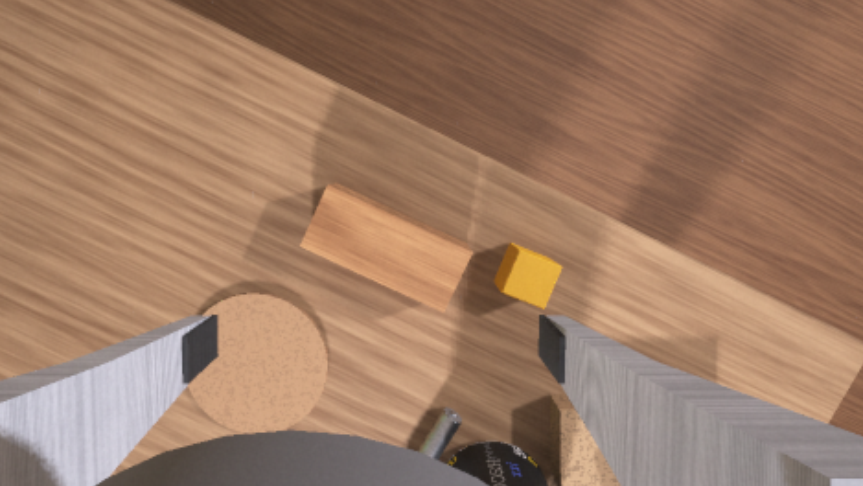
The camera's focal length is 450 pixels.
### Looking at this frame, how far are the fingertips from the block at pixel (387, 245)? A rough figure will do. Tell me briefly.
Roughly 11 centimeters.

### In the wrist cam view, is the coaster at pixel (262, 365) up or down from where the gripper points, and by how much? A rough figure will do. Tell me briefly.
Shift 7 centimeters down to line up.

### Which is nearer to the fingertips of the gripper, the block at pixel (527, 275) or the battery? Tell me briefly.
The block is the closer one.

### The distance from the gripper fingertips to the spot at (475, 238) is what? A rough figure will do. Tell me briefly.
Roughly 15 centimeters.

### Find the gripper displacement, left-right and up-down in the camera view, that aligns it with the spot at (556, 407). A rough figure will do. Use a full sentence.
Move the gripper 10 centimeters to the right and 9 centimeters down.

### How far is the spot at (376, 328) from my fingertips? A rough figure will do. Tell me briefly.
Close to 15 centimeters.

